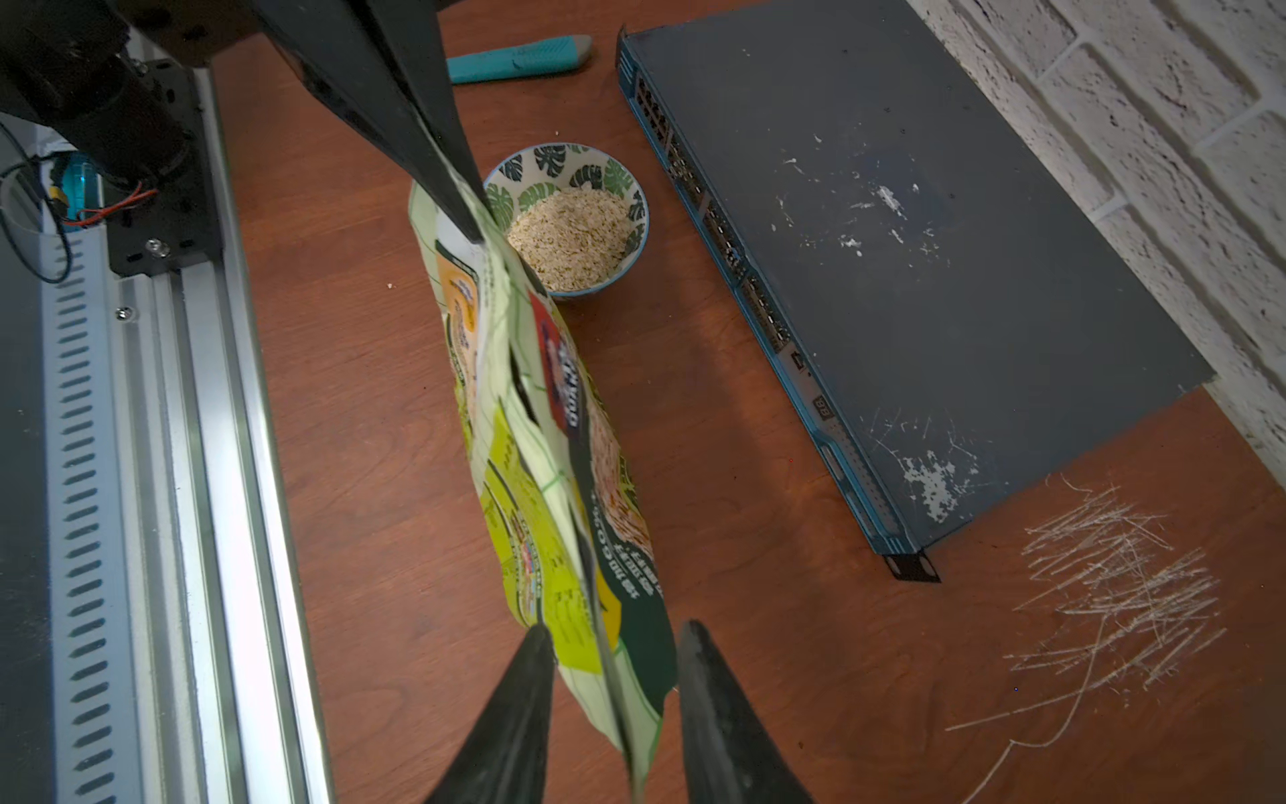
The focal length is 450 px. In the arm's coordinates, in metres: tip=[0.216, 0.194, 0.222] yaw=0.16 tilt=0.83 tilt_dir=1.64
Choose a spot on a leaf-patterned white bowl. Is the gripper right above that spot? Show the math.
Leaf-patterned white bowl: at (546, 169)
Where the gripper would land: (589, 603)
Gap right in the image ≈ -0.045 m
Gap up in the image ≈ 0.291 m
Image right, in the arm's axes = (cos(yaw), sin(yaw)) = (cos(0.16), sin(0.16)) = (0.987, 0.159)
Image up, in the arm's axes = (-sin(yaw), cos(yaw)) = (-0.159, 0.987)
Move = gap right × image right + gap up × image up = -0.045 × (0.987, 0.159) + 0.291 × (-0.159, 0.987) = (-0.091, 0.280) m
New position = tip + move = (0.216, 0.194) + (-0.091, 0.280) = (0.125, 0.474) m
Distance to move = √((-0.091)² + 0.280²) = 0.294 m
Lined up (within 0.02 m)? 0.294 ≥ 0.02, so no
